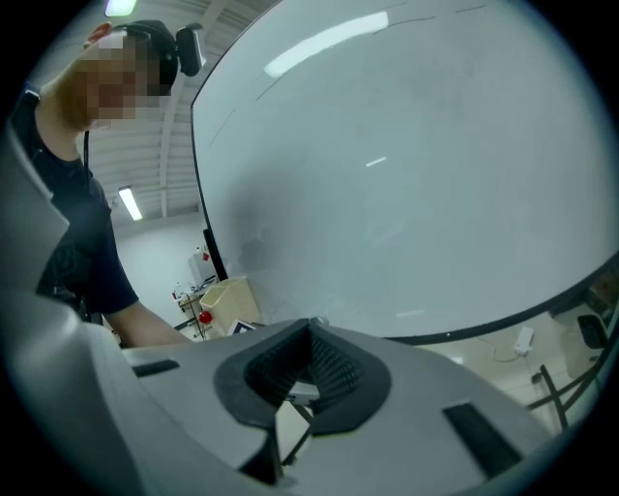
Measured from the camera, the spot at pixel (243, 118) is 230mm away.
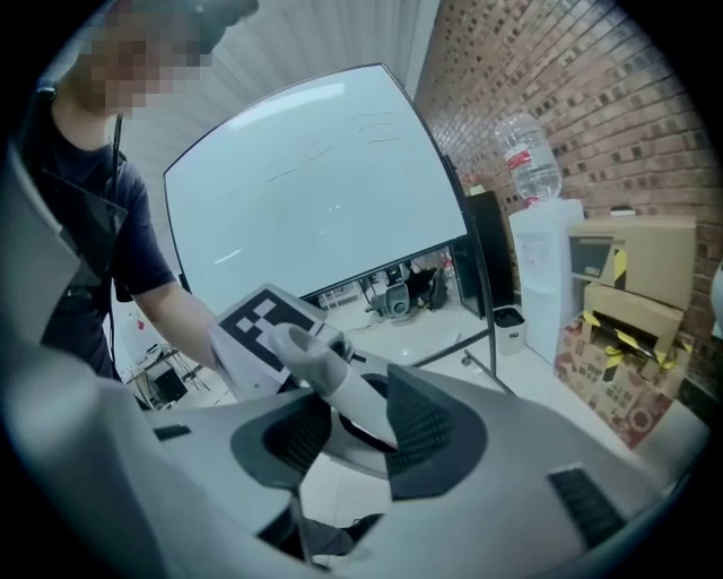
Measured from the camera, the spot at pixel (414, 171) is 515mm away.
